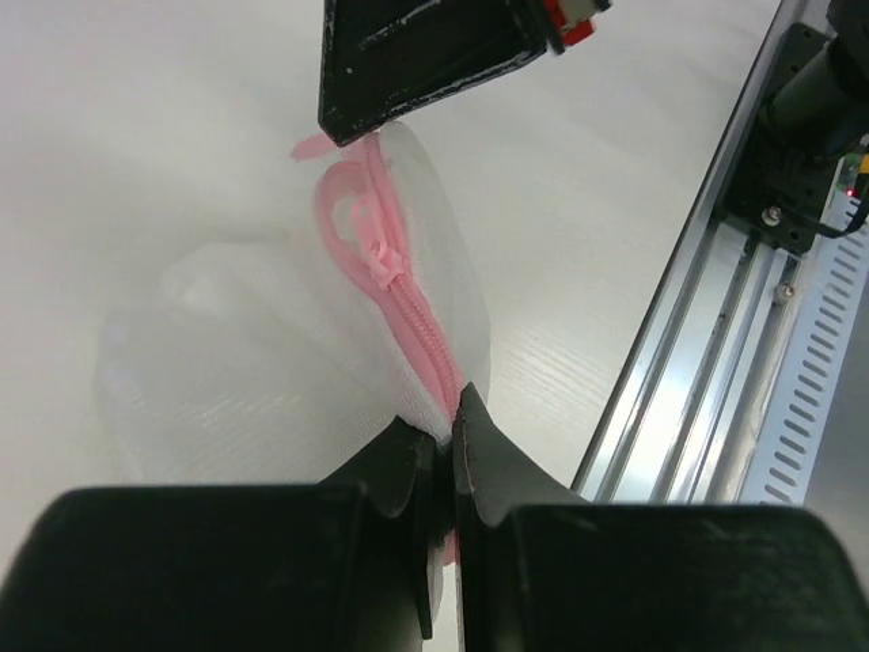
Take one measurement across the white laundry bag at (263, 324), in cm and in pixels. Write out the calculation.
Actual size ~ 21.7 cm
Edge pixels: (95, 376), (470, 262)
Size in pixels = sqrt((470 - 95)**2 + (376 - 262)**2) = 392 px
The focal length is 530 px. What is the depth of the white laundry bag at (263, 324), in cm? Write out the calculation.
Distance from the camera = focal length * actual size / size in pixels = 530 * 21.7 / 392 = 29.3 cm
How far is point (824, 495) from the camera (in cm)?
32.1
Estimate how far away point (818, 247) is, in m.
0.370
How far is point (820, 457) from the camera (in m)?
0.327
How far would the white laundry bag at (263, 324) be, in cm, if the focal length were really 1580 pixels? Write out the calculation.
Distance from the camera = focal length * actual size / size in pixels = 1580 * 21.7 / 392 = 87.5 cm
